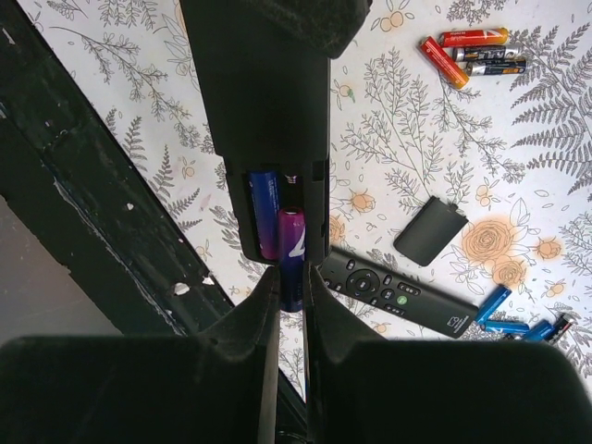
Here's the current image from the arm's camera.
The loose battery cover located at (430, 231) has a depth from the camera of 0.310 metres.
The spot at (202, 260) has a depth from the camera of 0.337 metres.
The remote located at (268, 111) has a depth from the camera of 0.107 metres.
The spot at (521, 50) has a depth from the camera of 0.258 metres.
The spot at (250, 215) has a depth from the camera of 0.140 metres.
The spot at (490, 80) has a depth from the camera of 0.266 metres.
